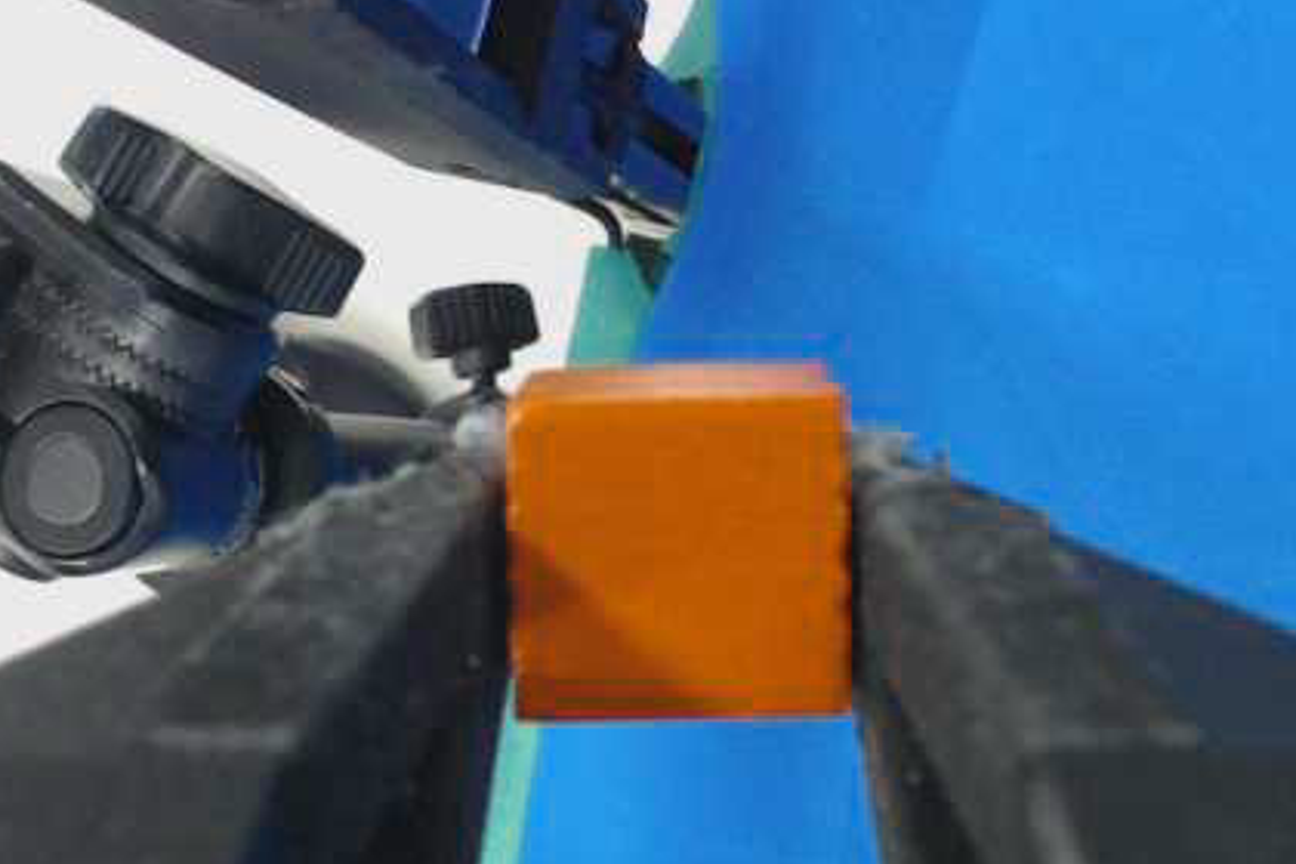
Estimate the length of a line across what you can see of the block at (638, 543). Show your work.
Actual span: about 2.3 cm
Endpoints: (510, 543), (850, 543)
Span in pixels = 850 - 510 = 340 px
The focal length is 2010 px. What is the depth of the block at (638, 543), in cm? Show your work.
Distance = focal length * actual span / span in pixels = 2010 * 2.3 / 340 = 13.6 cm
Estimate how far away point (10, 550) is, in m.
0.284
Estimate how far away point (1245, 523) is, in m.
0.383
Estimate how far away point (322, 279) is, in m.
0.284
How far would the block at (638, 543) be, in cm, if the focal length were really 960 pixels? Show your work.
Distance = focal length * actual span / span in pixels = 960 * 2.3 / 340 = 6.5 cm
